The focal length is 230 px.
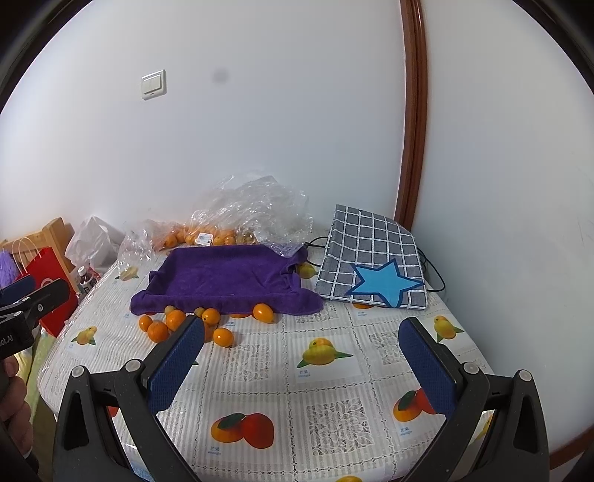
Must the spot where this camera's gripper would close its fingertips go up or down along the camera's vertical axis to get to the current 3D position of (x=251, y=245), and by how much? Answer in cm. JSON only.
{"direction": "up", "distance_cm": 5.5}

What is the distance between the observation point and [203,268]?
545mm

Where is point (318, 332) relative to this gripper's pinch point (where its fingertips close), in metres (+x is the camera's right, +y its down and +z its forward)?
(0.030, 0.103, 0.255)

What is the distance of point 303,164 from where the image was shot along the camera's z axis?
0.66 m

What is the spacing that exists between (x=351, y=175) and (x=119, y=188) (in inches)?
32.92

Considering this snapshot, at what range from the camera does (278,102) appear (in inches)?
21.88

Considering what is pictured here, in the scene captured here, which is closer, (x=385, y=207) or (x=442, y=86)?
(x=442, y=86)

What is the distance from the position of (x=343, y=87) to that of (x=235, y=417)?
0.80 metres

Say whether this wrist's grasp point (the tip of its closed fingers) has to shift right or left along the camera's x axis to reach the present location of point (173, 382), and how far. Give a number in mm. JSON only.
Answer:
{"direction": "left", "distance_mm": 52}

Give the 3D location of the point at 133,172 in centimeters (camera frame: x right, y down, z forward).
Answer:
(-58.5, -27.8, 60.4)

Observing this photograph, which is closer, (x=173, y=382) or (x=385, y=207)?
(x=173, y=382)

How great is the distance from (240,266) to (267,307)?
18.4 cm

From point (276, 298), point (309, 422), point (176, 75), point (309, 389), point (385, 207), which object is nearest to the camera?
point (309, 422)

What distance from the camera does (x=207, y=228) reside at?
0.67 meters

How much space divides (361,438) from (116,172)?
0.99 metres

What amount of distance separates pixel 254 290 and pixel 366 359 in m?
0.27

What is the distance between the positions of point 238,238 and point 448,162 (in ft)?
2.08

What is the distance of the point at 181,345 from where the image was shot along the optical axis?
8.3 cm

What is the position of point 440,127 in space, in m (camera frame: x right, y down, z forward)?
(0.391, -0.350, 0.482)

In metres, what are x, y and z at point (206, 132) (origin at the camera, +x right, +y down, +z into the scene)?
(-0.283, -0.362, 0.579)

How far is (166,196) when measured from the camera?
0.67 meters

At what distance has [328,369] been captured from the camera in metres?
0.31

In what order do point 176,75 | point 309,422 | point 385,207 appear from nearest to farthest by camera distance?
1. point 309,422
2. point 176,75
3. point 385,207

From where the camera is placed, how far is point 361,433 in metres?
0.22

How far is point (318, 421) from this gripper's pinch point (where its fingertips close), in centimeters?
21.9

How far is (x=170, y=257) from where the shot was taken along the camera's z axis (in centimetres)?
53.3

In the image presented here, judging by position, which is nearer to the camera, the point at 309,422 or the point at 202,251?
the point at 309,422
